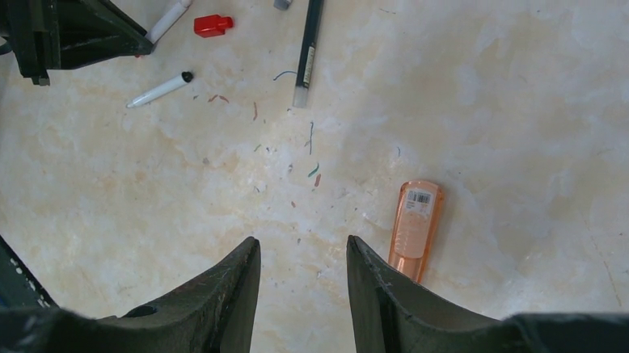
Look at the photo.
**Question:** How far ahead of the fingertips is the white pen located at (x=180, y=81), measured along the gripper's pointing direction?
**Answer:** 19.3 centimetres or so.

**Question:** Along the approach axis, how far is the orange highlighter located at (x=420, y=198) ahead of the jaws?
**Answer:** It's 5.9 centimetres.

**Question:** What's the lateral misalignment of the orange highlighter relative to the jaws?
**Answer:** 7.1 centimetres right, roughly.

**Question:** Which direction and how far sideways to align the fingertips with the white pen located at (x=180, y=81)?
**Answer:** From here, 11.1 centimetres left.

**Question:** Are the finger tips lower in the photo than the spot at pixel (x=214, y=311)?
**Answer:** No.

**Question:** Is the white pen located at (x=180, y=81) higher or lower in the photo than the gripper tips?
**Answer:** The white pen located at (x=180, y=81) is higher in the photo.

